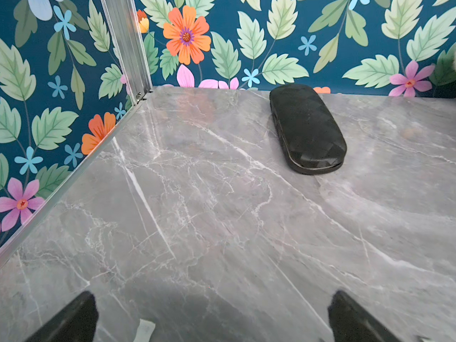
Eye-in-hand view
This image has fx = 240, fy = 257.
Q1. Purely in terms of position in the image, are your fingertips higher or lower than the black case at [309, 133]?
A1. Lower

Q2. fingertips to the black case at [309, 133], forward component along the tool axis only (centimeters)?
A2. 18.1 cm

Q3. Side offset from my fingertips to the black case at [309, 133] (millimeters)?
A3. Right 100 mm

